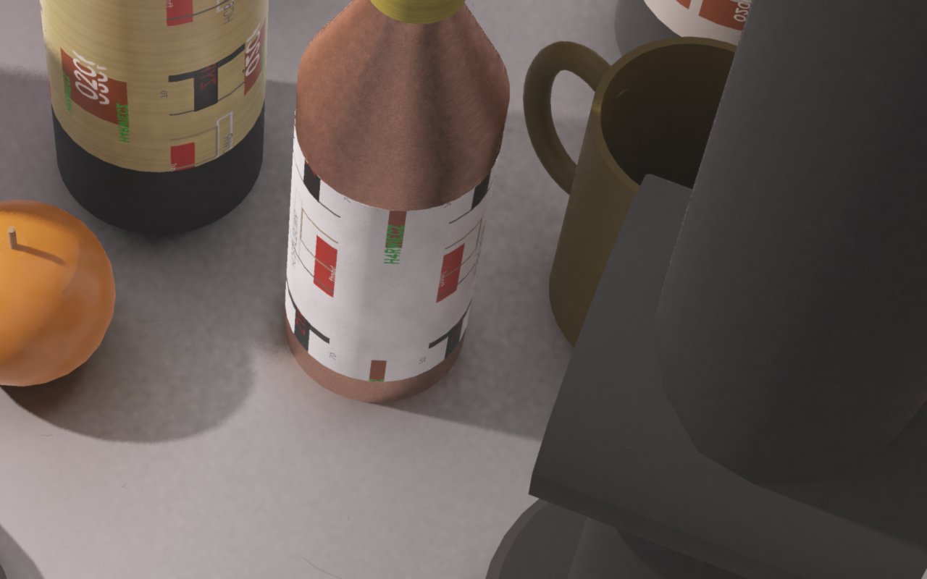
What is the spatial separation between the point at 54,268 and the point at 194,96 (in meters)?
0.07

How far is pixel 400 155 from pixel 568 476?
5.38 inches

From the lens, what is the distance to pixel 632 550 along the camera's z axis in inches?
23.51

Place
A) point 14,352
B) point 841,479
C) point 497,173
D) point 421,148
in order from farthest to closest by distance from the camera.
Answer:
point 497,173
point 14,352
point 421,148
point 841,479

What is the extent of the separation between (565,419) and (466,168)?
0.14 metres

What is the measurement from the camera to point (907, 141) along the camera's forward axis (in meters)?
0.37

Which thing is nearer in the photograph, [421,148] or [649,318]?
[649,318]

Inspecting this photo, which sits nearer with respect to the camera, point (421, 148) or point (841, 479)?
point (841, 479)

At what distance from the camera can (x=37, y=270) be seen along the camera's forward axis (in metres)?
0.71

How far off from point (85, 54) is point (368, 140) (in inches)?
4.83

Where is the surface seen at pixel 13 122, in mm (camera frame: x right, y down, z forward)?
(-167, -62, 810)

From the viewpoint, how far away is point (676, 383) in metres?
0.52

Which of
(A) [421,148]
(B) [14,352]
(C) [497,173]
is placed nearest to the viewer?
(A) [421,148]

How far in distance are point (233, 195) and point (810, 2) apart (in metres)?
0.45

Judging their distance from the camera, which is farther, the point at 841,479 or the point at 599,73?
the point at 599,73

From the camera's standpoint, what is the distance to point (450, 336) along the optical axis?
746 millimetres

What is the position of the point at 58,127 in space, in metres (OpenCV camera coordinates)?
(-0.142, -0.057, 0.769)

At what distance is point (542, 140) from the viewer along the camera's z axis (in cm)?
78.4

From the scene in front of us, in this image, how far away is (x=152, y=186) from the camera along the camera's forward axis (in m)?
0.76

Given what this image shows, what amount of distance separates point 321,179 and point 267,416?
122 millimetres

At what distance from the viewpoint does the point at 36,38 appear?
831 mm

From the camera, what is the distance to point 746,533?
53.7cm

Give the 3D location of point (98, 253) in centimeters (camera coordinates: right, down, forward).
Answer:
(-12.2, -1.2, 73.2)
